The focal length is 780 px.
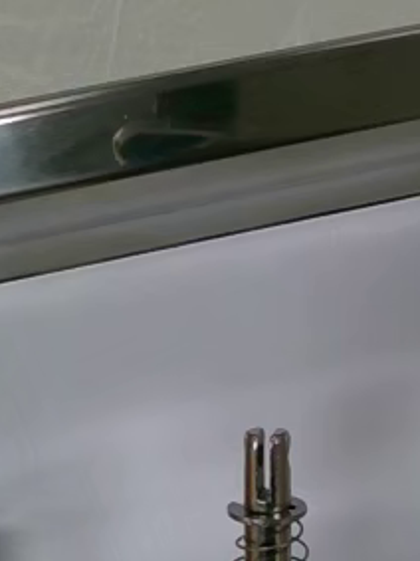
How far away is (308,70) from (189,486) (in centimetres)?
7.3

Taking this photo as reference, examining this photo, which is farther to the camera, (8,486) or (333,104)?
(8,486)

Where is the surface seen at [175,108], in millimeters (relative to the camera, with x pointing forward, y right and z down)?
(98, -4, -21)

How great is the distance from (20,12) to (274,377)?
0.07 m

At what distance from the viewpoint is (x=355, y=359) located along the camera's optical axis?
13.1 centimetres

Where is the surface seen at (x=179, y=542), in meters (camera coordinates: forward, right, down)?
(0.134, -0.005, 0.045)

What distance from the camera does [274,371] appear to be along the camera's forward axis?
13.1cm

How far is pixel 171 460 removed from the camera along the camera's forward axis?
13.2 centimetres

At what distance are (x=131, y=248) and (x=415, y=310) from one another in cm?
4.9

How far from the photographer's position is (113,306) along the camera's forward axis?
0.426 feet

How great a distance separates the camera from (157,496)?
0.13 m

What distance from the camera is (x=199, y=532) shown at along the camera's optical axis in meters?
0.13

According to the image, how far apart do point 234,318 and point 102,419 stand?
2.8 centimetres

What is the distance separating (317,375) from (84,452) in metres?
0.04

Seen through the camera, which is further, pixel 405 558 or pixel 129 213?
pixel 405 558

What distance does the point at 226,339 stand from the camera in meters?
0.13

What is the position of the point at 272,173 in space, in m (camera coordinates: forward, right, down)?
(0.109, 0.009, -0.015)

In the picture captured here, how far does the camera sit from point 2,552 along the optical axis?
13.4cm

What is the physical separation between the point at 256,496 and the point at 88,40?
77mm

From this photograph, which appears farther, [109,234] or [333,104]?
[109,234]

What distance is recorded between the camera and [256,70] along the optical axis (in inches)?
3.84
